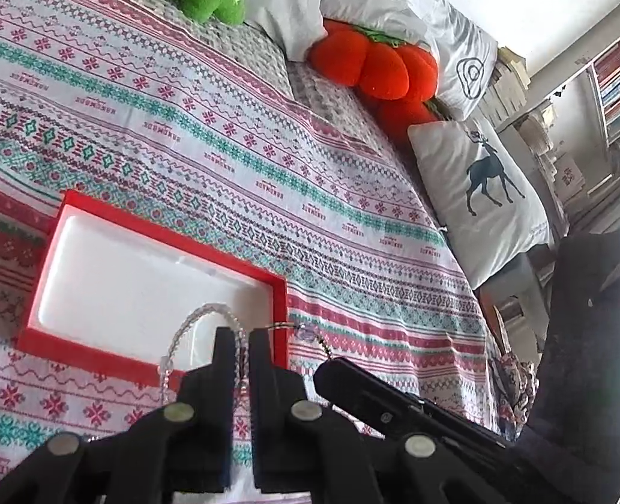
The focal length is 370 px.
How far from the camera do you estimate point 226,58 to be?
0.42 metres

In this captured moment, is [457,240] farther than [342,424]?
Yes

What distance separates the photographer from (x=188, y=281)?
0.24 meters

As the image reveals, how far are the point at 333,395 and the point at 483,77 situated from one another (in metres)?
1.19

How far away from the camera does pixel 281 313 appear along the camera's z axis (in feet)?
0.91

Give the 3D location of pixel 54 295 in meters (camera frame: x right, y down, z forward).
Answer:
(-0.138, 0.025, 0.166)

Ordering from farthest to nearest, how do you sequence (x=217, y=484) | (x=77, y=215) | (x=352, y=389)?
(x=77, y=215) → (x=352, y=389) → (x=217, y=484)

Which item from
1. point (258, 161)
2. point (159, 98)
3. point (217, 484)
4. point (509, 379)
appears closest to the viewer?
point (217, 484)

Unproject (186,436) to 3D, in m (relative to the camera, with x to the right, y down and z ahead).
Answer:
(-0.026, 0.041, 0.071)

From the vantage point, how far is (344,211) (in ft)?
1.62

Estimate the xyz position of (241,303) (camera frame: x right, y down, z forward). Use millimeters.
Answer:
(-51, 38, 271)

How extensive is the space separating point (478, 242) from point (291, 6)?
61.8 cm

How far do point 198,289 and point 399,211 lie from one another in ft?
1.20

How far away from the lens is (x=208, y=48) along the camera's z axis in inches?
15.69

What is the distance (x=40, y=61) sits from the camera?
0.24 meters

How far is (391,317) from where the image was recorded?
0.49 meters

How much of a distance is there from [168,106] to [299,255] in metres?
0.21

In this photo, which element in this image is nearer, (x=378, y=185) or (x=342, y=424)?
(x=342, y=424)

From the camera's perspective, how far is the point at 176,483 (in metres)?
0.06

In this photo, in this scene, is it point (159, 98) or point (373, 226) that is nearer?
point (159, 98)

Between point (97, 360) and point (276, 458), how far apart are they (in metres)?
0.15

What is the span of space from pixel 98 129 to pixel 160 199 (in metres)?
0.09

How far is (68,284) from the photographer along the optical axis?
0.579ft
